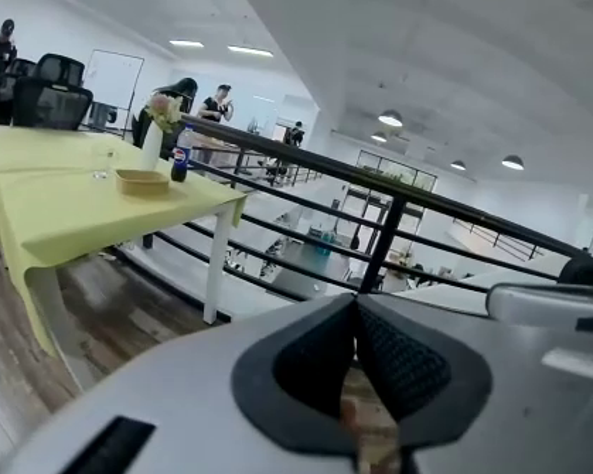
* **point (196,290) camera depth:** 1.28 m.
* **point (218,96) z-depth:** 3.10 m.
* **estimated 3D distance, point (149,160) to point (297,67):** 2.91 m.
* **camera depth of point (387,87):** 3.58 m.
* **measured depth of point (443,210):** 0.83 m.
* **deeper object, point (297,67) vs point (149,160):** Point (297,67).
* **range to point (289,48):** 2.10 m.
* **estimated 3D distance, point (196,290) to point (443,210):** 1.41 m.
